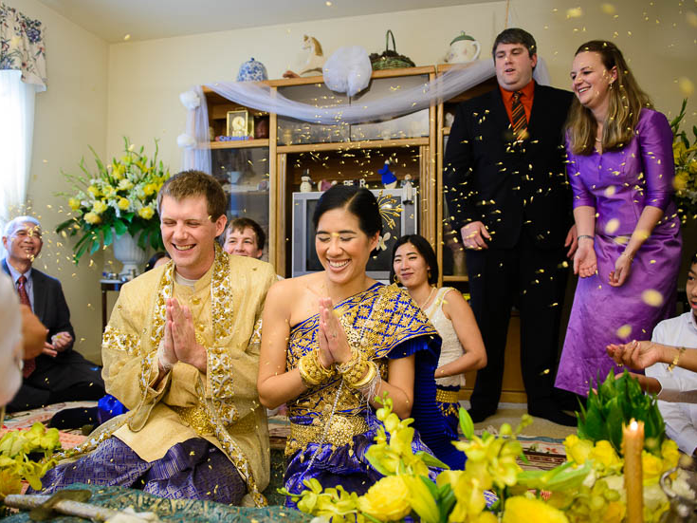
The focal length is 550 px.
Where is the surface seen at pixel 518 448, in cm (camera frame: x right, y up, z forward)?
(16, -18, 52)

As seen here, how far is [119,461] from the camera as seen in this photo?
1.65 meters

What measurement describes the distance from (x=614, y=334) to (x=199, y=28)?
180 inches

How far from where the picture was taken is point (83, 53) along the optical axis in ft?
17.1

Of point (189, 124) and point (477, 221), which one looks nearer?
point (477, 221)

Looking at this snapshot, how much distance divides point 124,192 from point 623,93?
3.77 meters

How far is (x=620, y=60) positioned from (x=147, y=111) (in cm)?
444

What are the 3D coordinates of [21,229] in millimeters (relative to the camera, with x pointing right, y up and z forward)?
(-2172, 214, 3642)

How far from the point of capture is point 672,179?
2.47 meters

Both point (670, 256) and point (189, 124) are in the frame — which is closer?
point (670, 256)

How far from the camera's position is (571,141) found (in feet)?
8.78

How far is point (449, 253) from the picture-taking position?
14.3ft

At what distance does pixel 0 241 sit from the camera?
4140 mm

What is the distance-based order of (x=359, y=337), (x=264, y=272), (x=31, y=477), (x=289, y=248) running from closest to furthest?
1. (x=31, y=477)
2. (x=359, y=337)
3. (x=264, y=272)
4. (x=289, y=248)

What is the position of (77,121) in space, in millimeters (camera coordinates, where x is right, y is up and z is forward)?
(-2546, 1318, 5157)

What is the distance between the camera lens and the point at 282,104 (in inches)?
183

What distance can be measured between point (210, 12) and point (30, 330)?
4991 millimetres

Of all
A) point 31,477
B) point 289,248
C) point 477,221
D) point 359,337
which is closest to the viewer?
point 31,477

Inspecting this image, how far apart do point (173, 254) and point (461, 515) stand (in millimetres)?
1504

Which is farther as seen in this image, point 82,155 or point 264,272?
point 82,155

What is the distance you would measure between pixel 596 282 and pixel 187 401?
196 centimetres

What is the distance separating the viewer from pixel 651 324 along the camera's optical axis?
8.22 ft

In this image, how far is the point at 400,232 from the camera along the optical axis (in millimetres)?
4388
